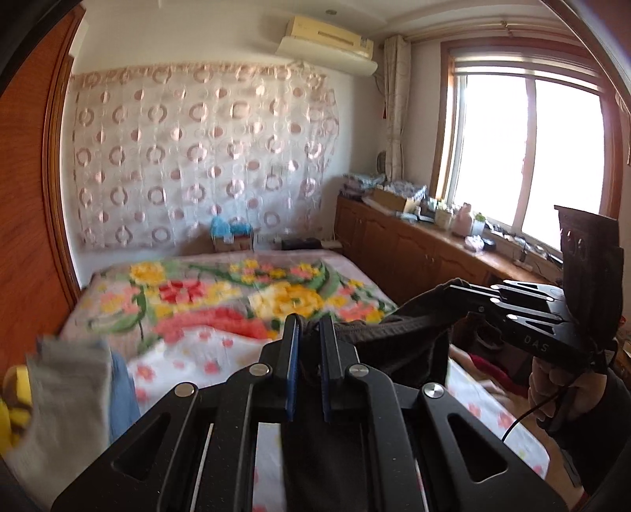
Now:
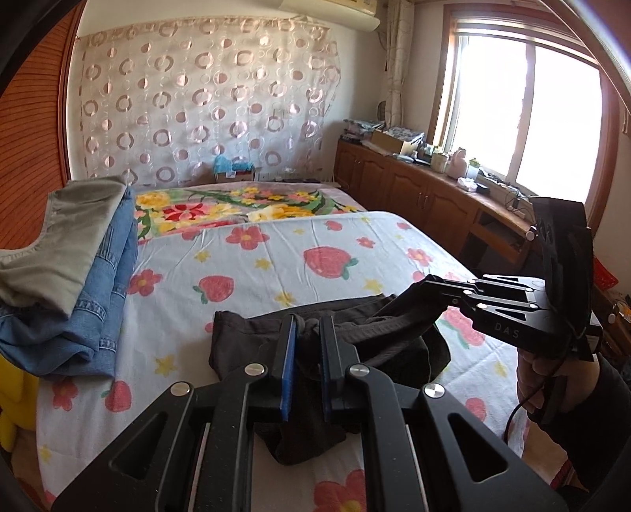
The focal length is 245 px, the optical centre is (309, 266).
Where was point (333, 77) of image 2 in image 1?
[331, 129]
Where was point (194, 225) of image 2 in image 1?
[192, 311]
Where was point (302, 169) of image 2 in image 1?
[302, 229]
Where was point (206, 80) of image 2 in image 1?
[201, 134]
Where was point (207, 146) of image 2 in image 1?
[203, 206]
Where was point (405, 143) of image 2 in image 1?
[408, 200]
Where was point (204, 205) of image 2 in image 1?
[202, 284]
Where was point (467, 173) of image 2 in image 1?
[473, 229]
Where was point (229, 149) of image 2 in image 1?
[226, 209]
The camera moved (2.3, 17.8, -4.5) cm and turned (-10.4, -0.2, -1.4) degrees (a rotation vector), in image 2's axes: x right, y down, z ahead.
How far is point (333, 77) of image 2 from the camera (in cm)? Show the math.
Match in image 1: (331, 129)
Lens distortion: too large to triangulate
Depth: about 171.8 cm
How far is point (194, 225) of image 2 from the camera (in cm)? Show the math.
Match in image 1: (192, 311)
Lens distortion: too large to triangulate
Depth: about 91.4 cm
